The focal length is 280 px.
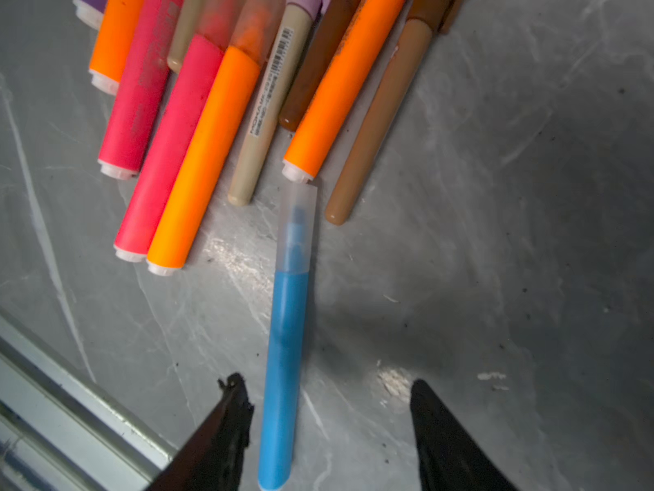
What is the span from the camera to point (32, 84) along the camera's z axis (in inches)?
5.42

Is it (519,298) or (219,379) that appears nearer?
(519,298)

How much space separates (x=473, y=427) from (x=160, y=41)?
212mm

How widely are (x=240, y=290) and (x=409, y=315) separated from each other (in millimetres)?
80

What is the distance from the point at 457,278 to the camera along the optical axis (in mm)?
121

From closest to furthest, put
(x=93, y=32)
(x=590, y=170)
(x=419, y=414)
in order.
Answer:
(x=419, y=414) < (x=590, y=170) < (x=93, y=32)

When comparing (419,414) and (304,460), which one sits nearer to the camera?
(419,414)

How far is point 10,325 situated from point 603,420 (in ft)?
0.963

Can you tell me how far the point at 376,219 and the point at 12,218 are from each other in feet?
0.627

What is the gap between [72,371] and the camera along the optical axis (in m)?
0.151

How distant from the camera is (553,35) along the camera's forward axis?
0.350 feet

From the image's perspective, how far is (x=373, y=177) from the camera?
4.78 inches

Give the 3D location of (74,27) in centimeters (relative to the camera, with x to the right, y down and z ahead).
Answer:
(-12.4, -10.0, 13.2)

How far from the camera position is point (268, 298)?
13.3 centimetres

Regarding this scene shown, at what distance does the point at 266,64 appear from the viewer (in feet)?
0.396

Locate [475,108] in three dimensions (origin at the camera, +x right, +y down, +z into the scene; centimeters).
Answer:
(6.2, -5.3, 11.3)

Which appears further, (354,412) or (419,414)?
(354,412)

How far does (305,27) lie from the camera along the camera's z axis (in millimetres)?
110

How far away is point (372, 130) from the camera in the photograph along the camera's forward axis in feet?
0.365

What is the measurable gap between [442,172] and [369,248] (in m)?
0.043

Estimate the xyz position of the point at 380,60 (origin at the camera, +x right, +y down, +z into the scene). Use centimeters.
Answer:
(2.3, -7.4, 11.6)

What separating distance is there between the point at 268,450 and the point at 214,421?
7.5 centimetres

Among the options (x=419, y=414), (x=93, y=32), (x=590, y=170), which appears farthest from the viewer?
(x=93, y=32)
